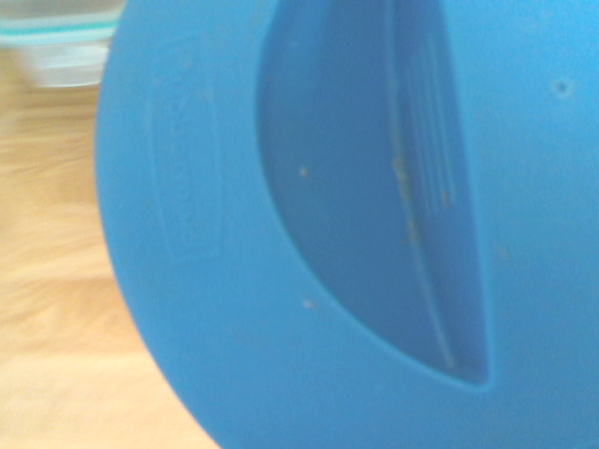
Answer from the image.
From the camera's point of view, is the spot at (36, 116) more than 30 cm away?
Yes.

I need to know: is the spot at (118, 430) over 70 cm from the camera?
No.

Is the camera more than 20 cm away from the spot at (17, 360)?
Yes.

From this vantage point, how far off is the spot at (98, 37) in cm? Leave out the unit.
34.3

From the spot at (123, 435), how far is the spot at (36, 116) in cm? Leave out the unit.
21.4

